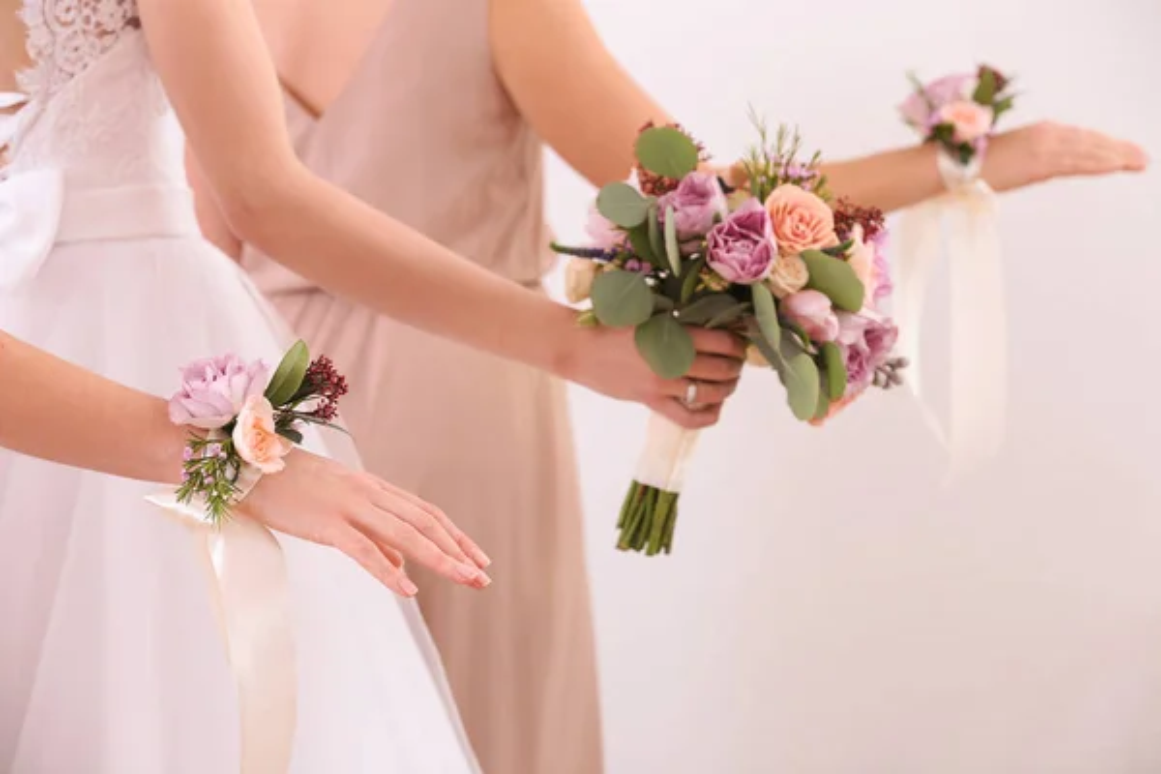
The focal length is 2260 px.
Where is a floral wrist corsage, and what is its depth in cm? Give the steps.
Position in the image: (248, 422)
Opposite edges: (177, 492), (324, 357)
Span in the image = sqrt((324 - 177)^2 + (492 - 357)^2) = 200 px
True span ≈ 11.8 cm
Depth = focal length * true span / span in the image = 2260 * 11.8 / 200 = 133.3 cm
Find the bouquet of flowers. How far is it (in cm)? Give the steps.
Position in the image: (732, 285)
Opposite edges: (666, 552), (767, 134)
Span in the image = sqrt((767 - 666)^2 + (552 - 134)^2) = 430 px
True span ≈ 32.9 cm
Depth = focal length * true span / span in the image = 2260 * 32.9 / 430 = 172.9 cm
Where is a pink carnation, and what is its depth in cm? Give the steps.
Position in the image: (217, 391)
Opposite edges: (169, 415), (266, 364)
Span in the image = sqrt((266 - 169)^2 + (415 - 364)^2) = 110 px
True span ≈ 6.4 cm
Depth = focal length * true span / span in the image = 2260 * 6.4 / 110 = 131.5 cm
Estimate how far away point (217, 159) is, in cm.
155.5
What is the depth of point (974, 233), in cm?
214.6
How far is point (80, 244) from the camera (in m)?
1.598
